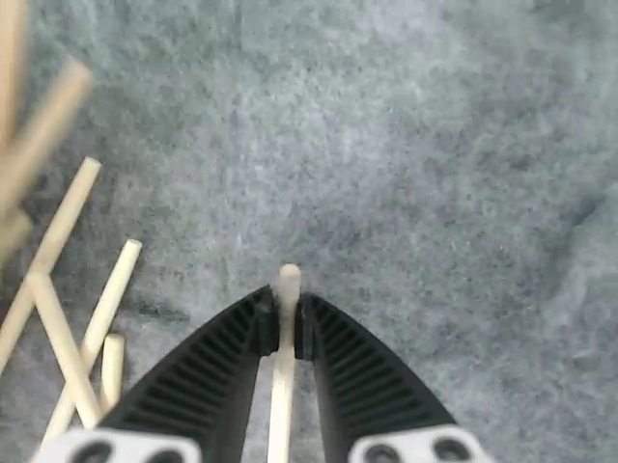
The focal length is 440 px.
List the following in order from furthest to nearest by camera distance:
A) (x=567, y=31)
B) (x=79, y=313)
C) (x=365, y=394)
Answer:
(x=79, y=313) → (x=567, y=31) → (x=365, y=394)

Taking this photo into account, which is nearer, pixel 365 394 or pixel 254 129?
pixel 365 394

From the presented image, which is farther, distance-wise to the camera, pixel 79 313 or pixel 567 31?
pixel 79 313

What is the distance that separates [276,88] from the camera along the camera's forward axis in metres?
0.126

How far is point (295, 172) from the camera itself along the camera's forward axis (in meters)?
0.129

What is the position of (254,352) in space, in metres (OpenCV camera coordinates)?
(-0.012, 0.031, 0.109)

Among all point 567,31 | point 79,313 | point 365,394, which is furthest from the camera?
point 79,313

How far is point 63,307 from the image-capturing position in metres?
0.140

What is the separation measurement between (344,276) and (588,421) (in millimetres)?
84

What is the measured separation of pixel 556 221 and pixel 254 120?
90mm

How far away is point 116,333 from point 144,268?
0.075 ft

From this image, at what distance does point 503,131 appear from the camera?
122 mm

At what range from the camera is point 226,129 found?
0.422ft

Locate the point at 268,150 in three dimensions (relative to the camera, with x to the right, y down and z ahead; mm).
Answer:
(-11, -22, 129)

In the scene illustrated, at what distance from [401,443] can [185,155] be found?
96mm

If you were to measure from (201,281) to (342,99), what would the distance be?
0.069 meters

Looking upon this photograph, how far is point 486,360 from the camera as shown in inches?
5.12

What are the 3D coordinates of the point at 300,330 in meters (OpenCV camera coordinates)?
(-0.001, 0.027, 0.116)

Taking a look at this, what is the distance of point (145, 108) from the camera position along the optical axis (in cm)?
12.9

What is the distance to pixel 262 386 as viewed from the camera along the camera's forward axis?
0.134 metres

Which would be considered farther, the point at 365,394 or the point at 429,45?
the point at 429,45

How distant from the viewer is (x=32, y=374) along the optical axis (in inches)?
5.69

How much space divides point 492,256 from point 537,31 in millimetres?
62
